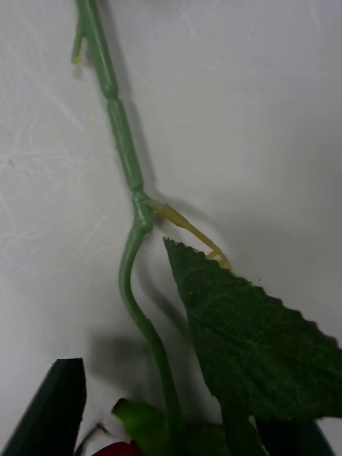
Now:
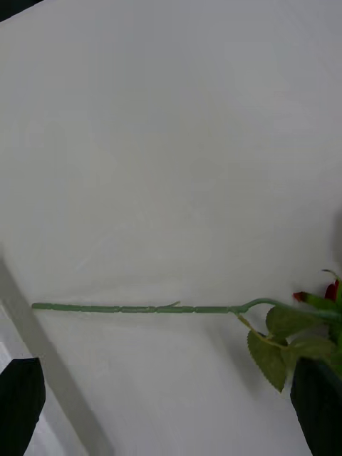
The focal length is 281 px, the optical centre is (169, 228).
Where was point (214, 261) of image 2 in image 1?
out of view
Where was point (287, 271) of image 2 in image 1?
out of view
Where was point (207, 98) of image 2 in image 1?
out of view
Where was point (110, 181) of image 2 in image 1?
out of view
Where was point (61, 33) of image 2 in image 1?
out of view
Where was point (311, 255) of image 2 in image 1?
out of view
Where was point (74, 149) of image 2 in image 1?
out of view
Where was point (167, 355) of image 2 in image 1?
out of view
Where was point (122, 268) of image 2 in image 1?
out of view
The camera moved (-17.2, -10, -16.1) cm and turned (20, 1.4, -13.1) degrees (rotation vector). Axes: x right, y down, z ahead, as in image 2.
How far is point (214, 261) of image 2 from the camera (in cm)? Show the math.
Same point in image 1: out of view, so can't triangulate
Depth by eye ~ 27.7 cm
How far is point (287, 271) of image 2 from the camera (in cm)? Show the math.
Same point in image 1: out of view, so can't triangulate
Depth by eye ~ 27.3 cm
